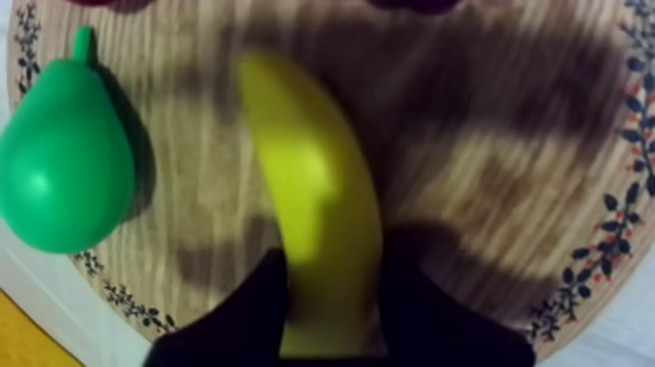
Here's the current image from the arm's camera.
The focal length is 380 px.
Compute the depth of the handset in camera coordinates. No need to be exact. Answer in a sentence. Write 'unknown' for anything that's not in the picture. unknown
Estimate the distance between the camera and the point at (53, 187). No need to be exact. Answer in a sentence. I'd say 11cm.
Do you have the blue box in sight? no
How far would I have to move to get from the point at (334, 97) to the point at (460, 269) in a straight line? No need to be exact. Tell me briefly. Just about 9cm.
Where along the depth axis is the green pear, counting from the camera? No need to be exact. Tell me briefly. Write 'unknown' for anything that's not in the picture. Maybe 11cm.
